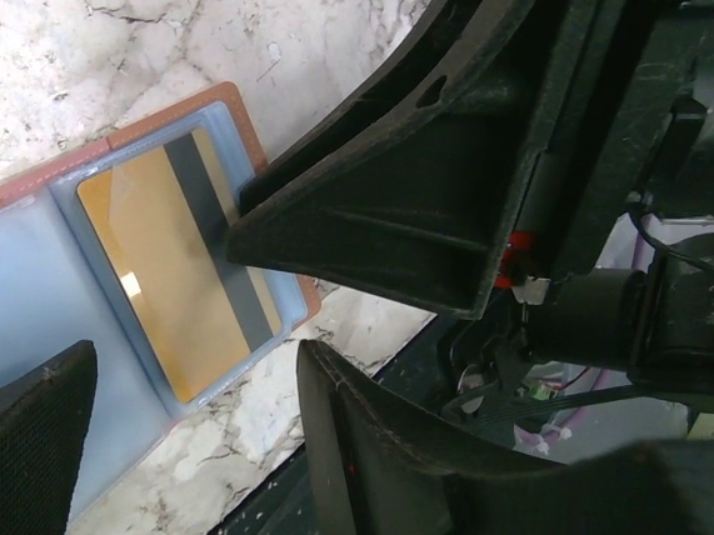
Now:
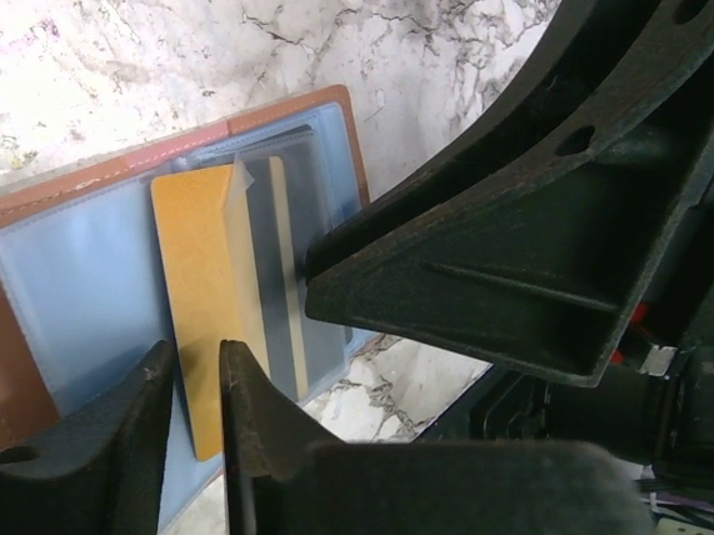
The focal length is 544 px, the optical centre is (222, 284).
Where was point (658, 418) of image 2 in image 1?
[632, 326]
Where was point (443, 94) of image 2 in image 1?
[356, 28]
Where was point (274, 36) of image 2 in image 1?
[129, 20]
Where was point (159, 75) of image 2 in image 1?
[1, 93]
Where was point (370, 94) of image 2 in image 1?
[260, 50]
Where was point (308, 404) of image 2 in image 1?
[233, 367]
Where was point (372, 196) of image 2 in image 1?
[278, 155]
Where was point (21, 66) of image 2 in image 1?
out of view
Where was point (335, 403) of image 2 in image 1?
[266, 361]
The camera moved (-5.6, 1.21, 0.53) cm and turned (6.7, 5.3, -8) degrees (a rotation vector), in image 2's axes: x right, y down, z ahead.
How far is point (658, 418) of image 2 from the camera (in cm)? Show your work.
Match in image 1: (632, 326)
Lens distortion: small
Without the rotation = (632, 326) rotated by (-6.7, -5.3, 8) degrees = (552, 438)
Parallax in x = 552 - 658 = -106 px
Pixels from centre = 552 - 222 = 330 px
Depth = (focal length · move right - pixels from centre · move ahead) / parallax = (544 · (-5.6) - 330 · 0.53) / (-106) = (-3046.4 - 174.9) / (-106) = -3221.3 / (-106) = 30.4 cm
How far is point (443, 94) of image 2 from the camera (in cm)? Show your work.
Match in image 1: (356, 28)
Lens distortion: small
Without the rotation = (356, 28) rotated by (-6.7, -5.3, 8) degrees = (327, 122)
Parallax in x = 327 - 443 = -116 px
Pixels from centre = 327 - 222 = 105 px
Depth = (focal length · move right - pixels from centre · move ahead) / parallax = (544 · (-5.6) - 105 · 0.53) / (-116) = (-3046.4 - 55.65) / (-116) = -3102.05 / (-116) = 26.7 cm
